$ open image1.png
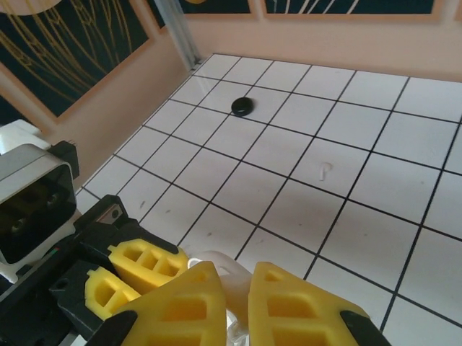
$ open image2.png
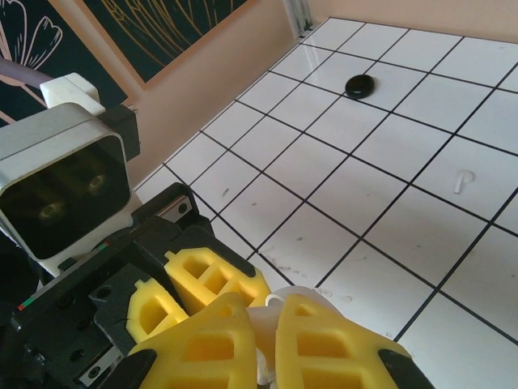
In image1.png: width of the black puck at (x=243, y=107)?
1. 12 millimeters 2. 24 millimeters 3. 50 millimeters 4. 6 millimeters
3.
